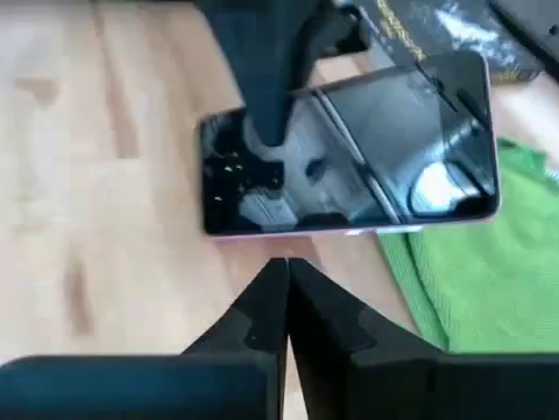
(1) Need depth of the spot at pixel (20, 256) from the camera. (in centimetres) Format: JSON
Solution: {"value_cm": 20.5}
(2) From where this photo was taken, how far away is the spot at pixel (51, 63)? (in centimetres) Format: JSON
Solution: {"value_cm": 30.4}
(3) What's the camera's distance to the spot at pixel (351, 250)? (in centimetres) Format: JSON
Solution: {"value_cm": 27.0}
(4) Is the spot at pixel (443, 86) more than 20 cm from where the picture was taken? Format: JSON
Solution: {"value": false}
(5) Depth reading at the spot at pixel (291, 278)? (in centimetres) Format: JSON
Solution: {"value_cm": 9.0}
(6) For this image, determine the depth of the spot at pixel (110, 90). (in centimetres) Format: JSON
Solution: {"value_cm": 30.2}
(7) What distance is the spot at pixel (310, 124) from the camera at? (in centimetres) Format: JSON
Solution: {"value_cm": 19.0}
